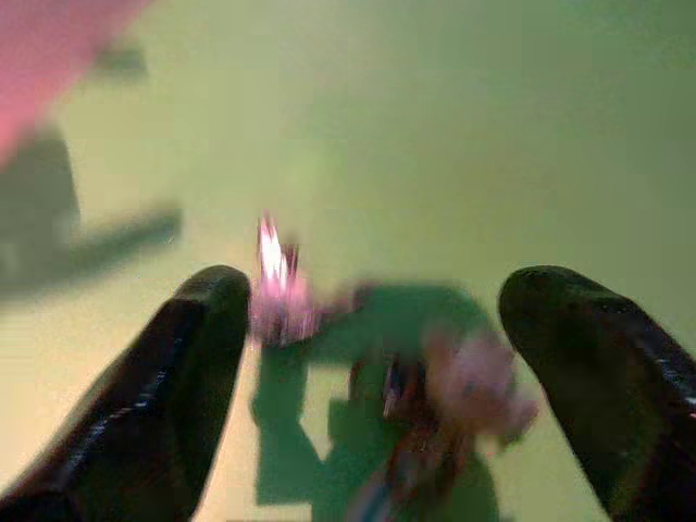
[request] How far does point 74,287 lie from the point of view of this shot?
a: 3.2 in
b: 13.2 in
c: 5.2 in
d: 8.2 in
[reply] c: 5.2 in
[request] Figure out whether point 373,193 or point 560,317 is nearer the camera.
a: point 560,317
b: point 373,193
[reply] a: point 560,317
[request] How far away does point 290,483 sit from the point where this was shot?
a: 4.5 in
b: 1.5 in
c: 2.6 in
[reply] a: 4.5 in
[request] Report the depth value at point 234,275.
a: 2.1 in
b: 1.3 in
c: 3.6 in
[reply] c: 3.6 in
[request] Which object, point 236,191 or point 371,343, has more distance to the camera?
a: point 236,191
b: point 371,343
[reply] a: point 236,191
